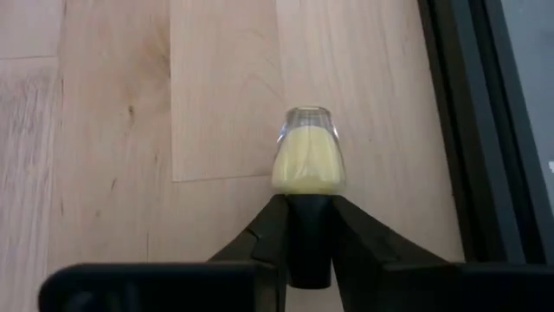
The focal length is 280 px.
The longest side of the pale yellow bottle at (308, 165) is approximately 2.8 cm.
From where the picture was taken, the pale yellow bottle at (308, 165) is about 8.7 cm away.
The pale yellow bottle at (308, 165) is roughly 1.9 cm across.
